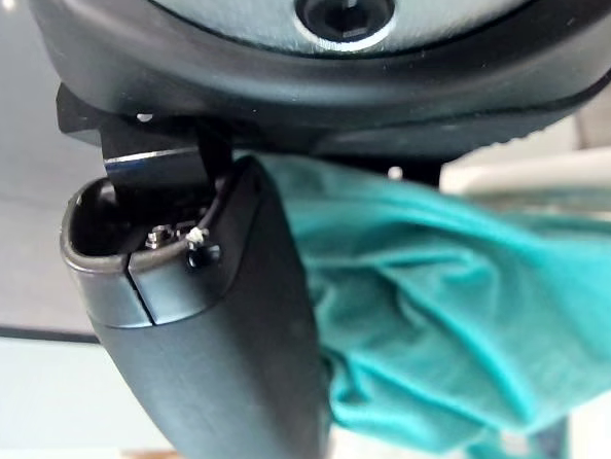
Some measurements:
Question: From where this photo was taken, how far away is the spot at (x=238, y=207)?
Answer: 6 cm

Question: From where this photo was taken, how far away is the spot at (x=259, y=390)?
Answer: 7 cm

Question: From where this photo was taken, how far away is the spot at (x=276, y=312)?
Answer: 7 cm

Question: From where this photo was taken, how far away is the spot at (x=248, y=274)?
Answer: 6 cm

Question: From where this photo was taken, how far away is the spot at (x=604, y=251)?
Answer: 11 cm

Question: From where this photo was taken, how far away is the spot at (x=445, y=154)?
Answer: 7 cm

